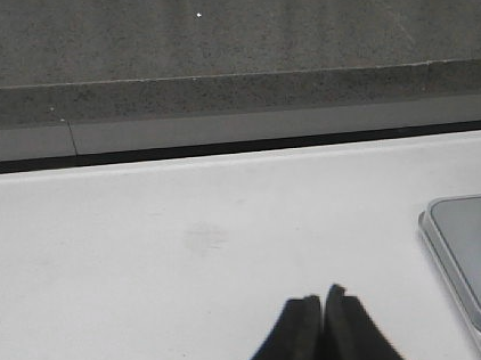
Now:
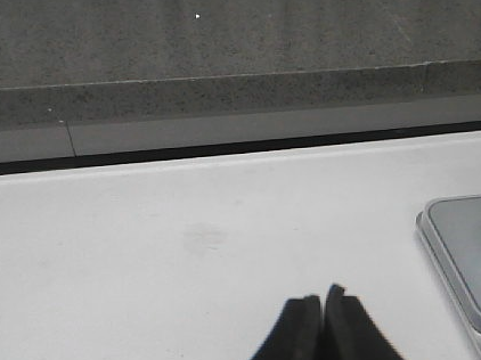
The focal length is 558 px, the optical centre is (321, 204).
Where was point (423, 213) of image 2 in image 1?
[425, 213]
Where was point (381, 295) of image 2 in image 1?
[383, 295]
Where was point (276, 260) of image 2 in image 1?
[278, 259]
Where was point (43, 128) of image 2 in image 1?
[45, 126]
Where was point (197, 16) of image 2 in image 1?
[199, 15]
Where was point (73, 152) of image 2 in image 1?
[74, 150]
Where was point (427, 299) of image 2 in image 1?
[430, 298]
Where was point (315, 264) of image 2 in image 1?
[316, 264]
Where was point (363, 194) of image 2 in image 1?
[364, 193]
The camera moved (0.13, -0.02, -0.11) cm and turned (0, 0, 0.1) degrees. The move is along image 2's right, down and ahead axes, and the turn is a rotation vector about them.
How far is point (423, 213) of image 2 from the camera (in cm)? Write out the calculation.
Match in image 1: (425, 213)
Lens distortion: small
With the camera's turn undone = (425, 213) rotated by (0, 0, -0.1) degrees = (425, 213)
Shift in x = 425 - 423 = 2 px, too small to triangulate
Estimated depth ≈ 50.5 cm
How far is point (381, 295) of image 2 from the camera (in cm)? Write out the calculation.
Match in image 1: (383, 295)
Lens distortion: small
With the camera's turn undone = (383, 295) rotated by (0, 0, -0.1) degrees = (383, 295)
Shift in x = 383 - 381 = 2 px, too small to triangulate
Estimated depth ≈ 46.9 cm
